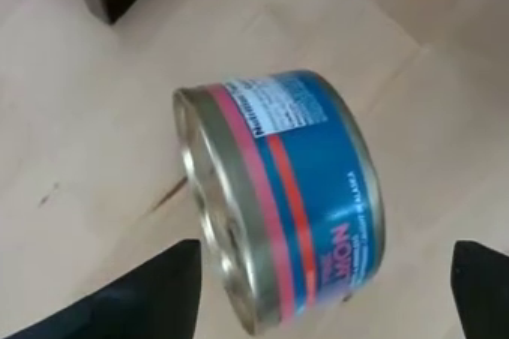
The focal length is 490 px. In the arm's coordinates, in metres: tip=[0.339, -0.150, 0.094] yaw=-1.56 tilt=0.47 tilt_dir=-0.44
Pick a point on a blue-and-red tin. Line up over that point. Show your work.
Blue-and-red tin: pixel (286, 197)
Going straight down, the gripper lands at: (291, 254)
Offset right in the picture ≈ -0.002 m
Offset up in the picture ≈ 0.015 m
Picture right, in the arm's axes = (cos(yaw), sin(yaw)) = (cos(-1.56), sin(-1.56)) = (0.011, -1.000)
Picture up, in the arm's axes = (-sin(yaw), cos(yaw)) = (1.000, 0.011)
Move = offset right * picture right + offset up * picture up = -0.002 * (0.011, -1.000) + 0.015 * (1.000, 0.011) = (0.015, 0.002) m
Target = tip + move = (0.339, -0.150) + (0.015, 0.002) = (0.354, -0.148) m
Length of the move = sqrt(0.015^2 + 0.002^2) = 0.015 m
Lined up already (within 0.02 m)? 0.015 < 0.02, so yes
